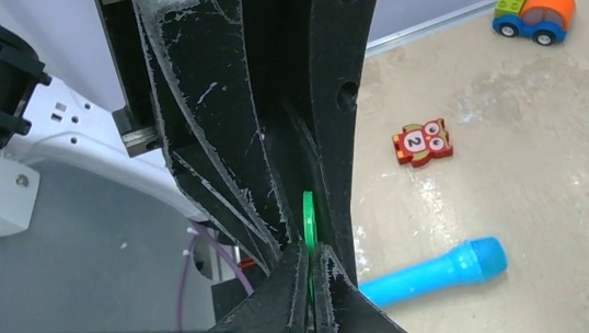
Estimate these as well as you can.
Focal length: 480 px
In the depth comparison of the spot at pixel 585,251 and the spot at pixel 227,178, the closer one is the spot at pixel 227,178.
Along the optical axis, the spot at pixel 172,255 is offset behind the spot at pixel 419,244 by 0.096 m.
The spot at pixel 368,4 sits 0.127 m from the camera.
